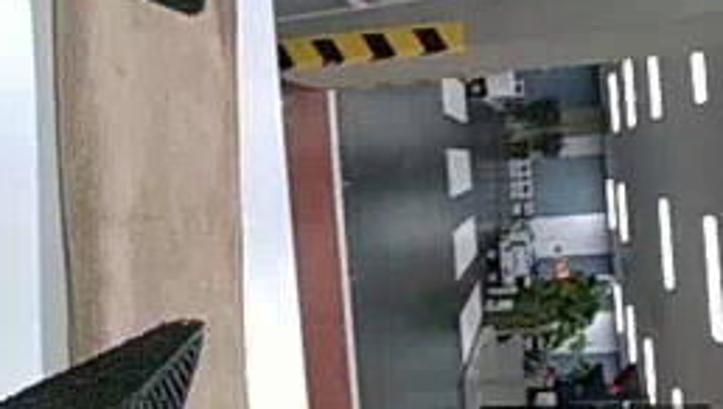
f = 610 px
The z-distance from the camera to the spot at 149,295 is 0.38m.
From the lens, the spot at 388,256 is about 4.19m away.
The camera's distance to the spot at 219,54 comes out to 0.46m.
In this photo, of the spot at 32,278 and the spot at 522,191, the one closer to the camera is the spot at 32,278.
